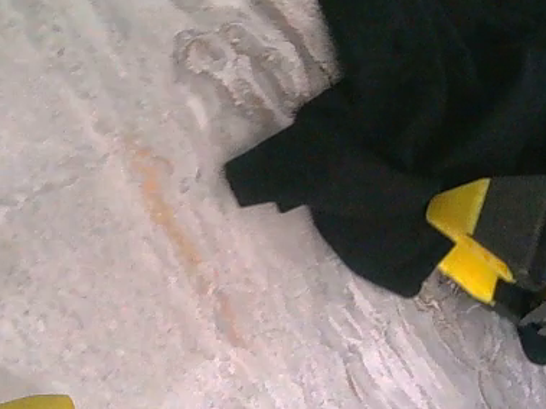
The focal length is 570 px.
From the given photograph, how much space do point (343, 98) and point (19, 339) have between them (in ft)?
0.669

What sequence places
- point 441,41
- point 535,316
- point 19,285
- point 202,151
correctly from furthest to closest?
point 441,41, point 535,316, point 202,151, point 19,285

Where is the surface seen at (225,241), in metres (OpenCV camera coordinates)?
(-0.024, 0.019, 0.295)

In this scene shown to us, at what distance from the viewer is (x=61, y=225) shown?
25.0 centimetres

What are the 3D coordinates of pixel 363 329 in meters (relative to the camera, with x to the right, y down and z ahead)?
(0.057, 0.077, 0.348)

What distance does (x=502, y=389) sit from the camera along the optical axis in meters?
0.430

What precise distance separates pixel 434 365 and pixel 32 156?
0.288m

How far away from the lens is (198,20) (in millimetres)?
286

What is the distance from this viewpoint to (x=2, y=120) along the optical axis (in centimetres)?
23.8

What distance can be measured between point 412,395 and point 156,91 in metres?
0.256

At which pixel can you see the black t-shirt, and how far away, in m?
(444,56), 0.354 m

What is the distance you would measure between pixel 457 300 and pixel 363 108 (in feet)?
0.538

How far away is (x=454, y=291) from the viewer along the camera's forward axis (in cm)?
39.6

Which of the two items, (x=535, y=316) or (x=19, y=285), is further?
(x=535, y=316)

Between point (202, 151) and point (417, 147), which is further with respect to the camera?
point (417, 147)

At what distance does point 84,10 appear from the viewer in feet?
0.839

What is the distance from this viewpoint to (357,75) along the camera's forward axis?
0.325m

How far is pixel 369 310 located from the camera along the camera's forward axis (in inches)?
13.82
